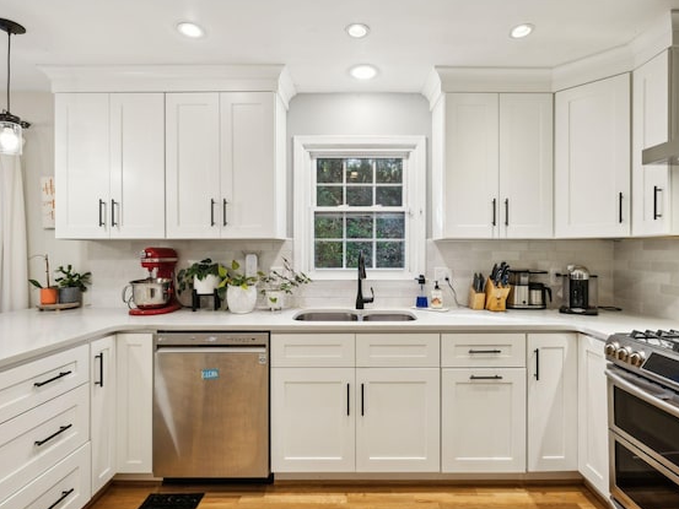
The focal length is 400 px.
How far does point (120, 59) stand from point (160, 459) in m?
2.33

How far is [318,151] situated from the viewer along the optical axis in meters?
2.99

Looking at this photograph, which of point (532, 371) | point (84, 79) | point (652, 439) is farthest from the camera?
point (84, 79)

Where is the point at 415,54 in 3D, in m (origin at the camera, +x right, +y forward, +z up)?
(0.45, 2.37, 1.17)

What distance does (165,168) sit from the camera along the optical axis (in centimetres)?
258

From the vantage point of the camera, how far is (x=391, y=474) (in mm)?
2228

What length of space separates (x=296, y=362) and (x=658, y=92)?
2.36 meters

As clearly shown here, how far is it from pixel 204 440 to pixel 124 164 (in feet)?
5.70

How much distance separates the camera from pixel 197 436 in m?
2.21

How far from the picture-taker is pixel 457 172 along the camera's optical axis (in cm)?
257

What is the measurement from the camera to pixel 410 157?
295 cm

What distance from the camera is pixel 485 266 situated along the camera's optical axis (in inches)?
113

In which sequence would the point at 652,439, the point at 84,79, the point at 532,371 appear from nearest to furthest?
the point at 652,439
the point at 532,371
the point at 84,79

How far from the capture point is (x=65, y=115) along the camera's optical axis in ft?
8.49

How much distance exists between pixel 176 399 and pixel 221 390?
251 millimetres

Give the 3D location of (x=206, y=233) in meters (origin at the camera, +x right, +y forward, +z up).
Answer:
(-0.84, 2.57, 0.13)

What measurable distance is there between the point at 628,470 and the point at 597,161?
5.36ft

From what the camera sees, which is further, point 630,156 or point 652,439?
point 630,156

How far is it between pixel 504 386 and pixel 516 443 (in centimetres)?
32

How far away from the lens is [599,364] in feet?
6.50

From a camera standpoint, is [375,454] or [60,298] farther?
[60,298]

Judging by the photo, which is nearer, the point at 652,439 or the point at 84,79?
the point at 652,439

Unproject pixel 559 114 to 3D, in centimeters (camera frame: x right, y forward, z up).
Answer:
(138, 250, 88)
